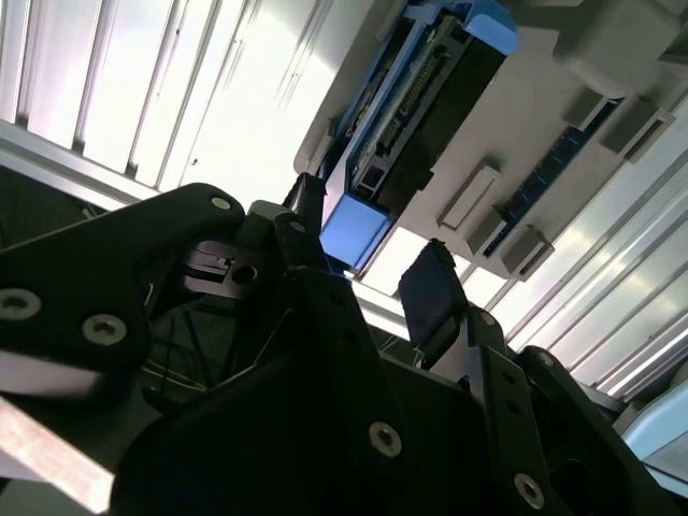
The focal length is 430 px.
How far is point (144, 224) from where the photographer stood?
86 millimetres

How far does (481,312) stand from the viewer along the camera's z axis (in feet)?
0.40

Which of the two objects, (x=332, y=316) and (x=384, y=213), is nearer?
(x=332, y=316)

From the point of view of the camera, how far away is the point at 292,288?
0.09 metres

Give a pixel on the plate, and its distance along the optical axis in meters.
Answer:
[539, 129], 0.294 meters

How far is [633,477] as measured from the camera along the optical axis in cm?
8.5

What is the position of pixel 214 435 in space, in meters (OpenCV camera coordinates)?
(-0.019, 0.026, 0.062)

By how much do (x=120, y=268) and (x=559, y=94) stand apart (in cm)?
29.9

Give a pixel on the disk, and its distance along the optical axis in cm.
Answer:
[426,102], 14.6 cm

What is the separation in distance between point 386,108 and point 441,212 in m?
0.17

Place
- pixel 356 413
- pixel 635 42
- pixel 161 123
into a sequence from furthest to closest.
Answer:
pixel 161 123 > pixel 635 42 > pixel 356 413

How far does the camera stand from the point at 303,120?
30.2cm

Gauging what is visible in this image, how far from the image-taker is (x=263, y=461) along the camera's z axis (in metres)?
0.06

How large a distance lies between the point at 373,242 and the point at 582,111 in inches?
7.87

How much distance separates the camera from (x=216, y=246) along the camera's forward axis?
9.8 centimetres

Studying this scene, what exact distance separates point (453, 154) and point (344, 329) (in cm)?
25.0

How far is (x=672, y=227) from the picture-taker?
34.2 cm

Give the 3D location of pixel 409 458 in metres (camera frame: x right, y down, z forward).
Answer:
(0.010, 0.030, 0.062)

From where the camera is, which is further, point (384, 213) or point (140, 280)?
point (384, 213)
